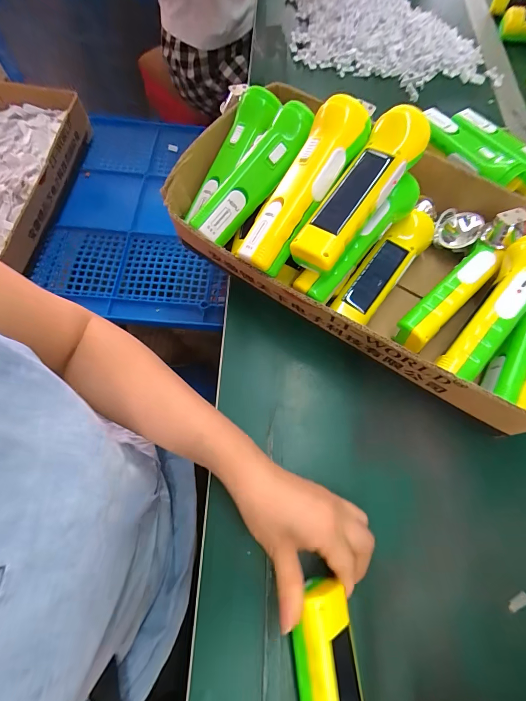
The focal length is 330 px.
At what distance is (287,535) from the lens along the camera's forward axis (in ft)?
0.812

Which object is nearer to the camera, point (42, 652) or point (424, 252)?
point (42, 652)

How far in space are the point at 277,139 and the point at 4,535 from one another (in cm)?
37.4

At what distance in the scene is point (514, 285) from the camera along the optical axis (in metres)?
0.303

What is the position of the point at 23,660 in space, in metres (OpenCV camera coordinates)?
(-0.111, 0.145, 0.156)

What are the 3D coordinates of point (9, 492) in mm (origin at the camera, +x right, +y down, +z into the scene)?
(-121, 68, 160)

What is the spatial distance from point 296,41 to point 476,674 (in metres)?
0.855

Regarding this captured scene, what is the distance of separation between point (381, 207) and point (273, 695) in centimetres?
42.3

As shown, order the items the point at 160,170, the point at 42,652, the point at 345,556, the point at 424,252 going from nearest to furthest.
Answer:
the point at 42,652 → the point at 345,556 → the point at 424,252 → the point at 160,170

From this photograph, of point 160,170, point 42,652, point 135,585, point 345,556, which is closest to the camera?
point 42,652

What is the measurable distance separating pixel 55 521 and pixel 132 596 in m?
0.155

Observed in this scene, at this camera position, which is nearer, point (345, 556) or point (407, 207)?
point (345, 556)

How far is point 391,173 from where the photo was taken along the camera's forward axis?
0.962ft

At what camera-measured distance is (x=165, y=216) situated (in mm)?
668

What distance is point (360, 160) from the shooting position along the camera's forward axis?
30.4 cm

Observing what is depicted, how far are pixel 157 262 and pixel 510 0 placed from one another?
2.591 feet

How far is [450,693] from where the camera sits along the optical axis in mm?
259

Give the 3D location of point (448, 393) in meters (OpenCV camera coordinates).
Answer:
(0.168, 0.039, 0.304)

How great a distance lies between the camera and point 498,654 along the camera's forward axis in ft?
0.893

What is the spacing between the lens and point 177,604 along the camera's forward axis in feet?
1.251

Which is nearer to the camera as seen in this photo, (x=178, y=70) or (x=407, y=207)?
(x=407, y=207)

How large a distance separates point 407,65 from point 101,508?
2.442ft

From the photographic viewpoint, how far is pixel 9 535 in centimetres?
15.8
